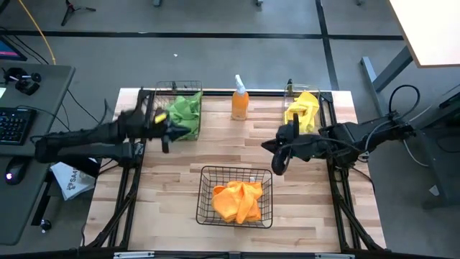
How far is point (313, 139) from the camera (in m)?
0.562
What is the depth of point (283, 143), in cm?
62.5
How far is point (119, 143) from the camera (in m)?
0.767
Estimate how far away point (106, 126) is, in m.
0.753
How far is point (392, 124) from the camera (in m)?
0.624
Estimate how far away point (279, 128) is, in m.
0.662
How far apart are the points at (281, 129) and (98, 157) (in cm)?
69.4
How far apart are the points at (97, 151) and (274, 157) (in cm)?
65.7
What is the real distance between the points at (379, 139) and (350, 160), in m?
0.149
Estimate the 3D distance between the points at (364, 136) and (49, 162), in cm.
98.4
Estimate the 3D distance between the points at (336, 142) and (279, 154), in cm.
15.7
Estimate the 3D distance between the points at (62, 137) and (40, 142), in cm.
10.6
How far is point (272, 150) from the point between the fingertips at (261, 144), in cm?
4.5
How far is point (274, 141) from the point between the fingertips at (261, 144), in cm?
4.9
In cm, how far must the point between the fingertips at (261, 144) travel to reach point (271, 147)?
5.1
